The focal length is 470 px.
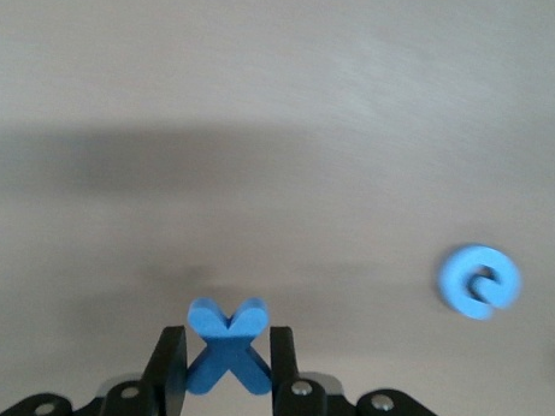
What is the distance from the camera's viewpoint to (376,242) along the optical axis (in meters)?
0.205

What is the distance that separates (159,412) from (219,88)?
0.405 feet

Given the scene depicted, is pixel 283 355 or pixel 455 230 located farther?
pixel 455 230

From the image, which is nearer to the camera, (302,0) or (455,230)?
(302,0)

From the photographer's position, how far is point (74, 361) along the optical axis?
0.210 meters

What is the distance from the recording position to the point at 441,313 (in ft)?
0.695

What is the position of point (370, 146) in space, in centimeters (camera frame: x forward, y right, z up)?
(19.7, 3.9, 2.6)

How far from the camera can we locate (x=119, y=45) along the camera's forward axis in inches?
7.30

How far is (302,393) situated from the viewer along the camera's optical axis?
0.384 ft

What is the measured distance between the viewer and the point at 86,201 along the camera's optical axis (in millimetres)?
197

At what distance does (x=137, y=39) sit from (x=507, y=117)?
0.517 feet

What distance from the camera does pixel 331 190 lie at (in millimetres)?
200

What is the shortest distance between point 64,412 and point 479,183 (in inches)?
6.89

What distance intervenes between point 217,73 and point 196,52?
1.2 cm

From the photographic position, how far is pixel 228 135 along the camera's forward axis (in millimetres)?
194

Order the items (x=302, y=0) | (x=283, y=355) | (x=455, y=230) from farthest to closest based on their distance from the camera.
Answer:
(x=455, y=230), (x=302, y=0), (x=283, y=355)

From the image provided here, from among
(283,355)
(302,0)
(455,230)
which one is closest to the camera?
(283,355)

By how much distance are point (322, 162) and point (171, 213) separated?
68mm

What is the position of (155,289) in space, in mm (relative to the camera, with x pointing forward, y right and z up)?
(205, -54, -36)

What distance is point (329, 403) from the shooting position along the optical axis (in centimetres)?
11.9

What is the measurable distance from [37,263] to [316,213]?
0.124 meters

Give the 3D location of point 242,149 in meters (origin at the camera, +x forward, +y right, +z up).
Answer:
(0.195, -0.015, 0.025)

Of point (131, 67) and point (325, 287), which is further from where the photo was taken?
point (325, 287)
